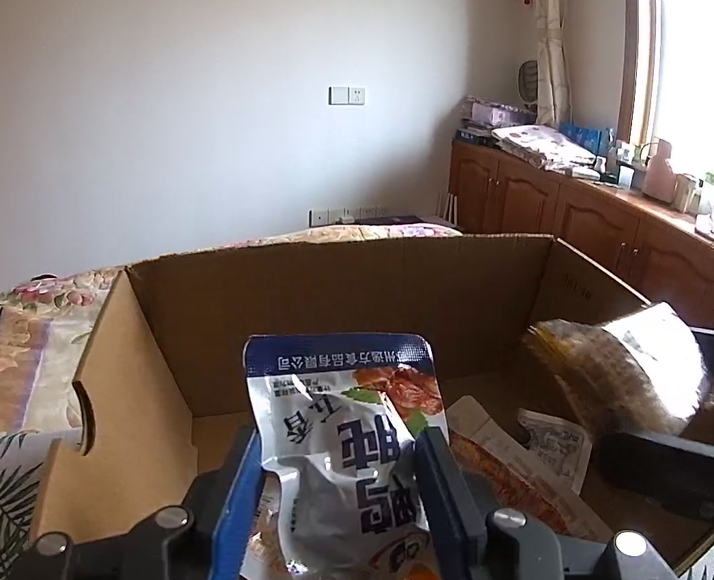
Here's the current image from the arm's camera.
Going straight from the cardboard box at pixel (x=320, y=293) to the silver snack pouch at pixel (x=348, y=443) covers 0.5 feet.
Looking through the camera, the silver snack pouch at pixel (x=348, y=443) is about 0.4 feet away.
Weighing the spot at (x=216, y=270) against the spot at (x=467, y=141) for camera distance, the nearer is the spot at (x=216, y=270).
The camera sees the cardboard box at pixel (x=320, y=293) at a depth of 0.9 feet.
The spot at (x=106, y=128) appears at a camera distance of 4.8 feet.
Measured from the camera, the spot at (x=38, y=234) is 5.0 feet away.
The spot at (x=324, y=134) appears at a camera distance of 6.1 feet.
